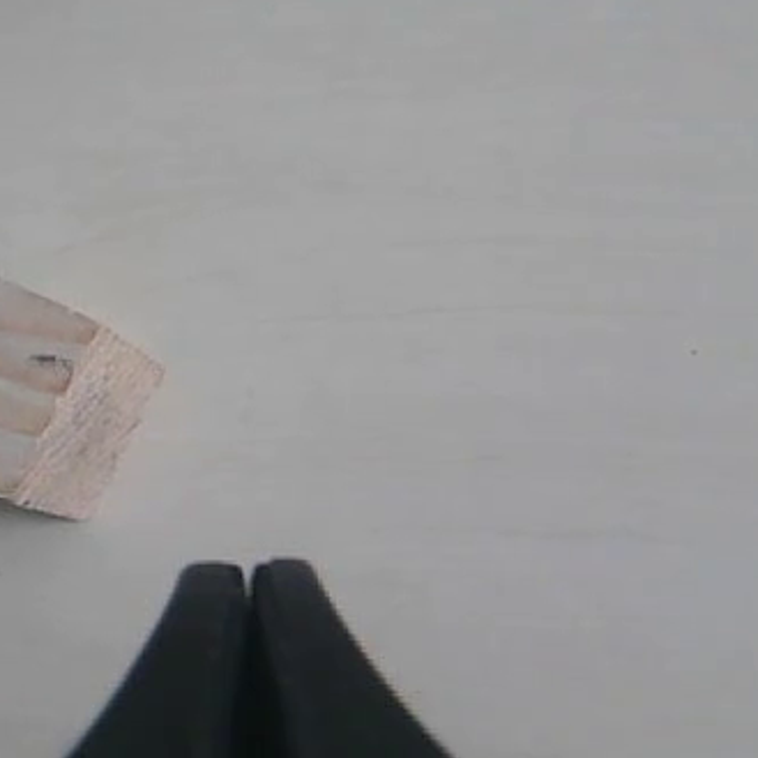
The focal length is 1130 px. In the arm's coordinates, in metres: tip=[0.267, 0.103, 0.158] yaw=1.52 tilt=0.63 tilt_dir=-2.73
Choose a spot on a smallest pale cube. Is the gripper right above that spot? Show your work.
Smallest pale cube: at (10, 388)
Spot straight below the gripper: (439, 603)
Error right in the picture ≈ -0.101 m
Error up in the picture ≈ 0.051 m
Picture right, in the arm's axes = (cos(yaw), sin(yaw)) = (cos(1.52), sin(1.52)) = (0.051, 0.999)
Picture up, in the arm's axes = (-sin(yaw), cos(yaw)) = (-0.999, 0.051)
Move = error right × picture right + error up × picture up = -0.101 × (0.051, 0.999) + 0.051 × (-0.999, 0.051) = (-0.056, -0.098) m
New position = tip + move = (0.267, 0.103) + (-0.056, -0.098) = (0.211, 0.005) m
Length of the move = √((-0.056)² + (-0.098)²) = 0.113 m
Lined up (within 0.02 m)? 0.113 ≥ 0.02, so no
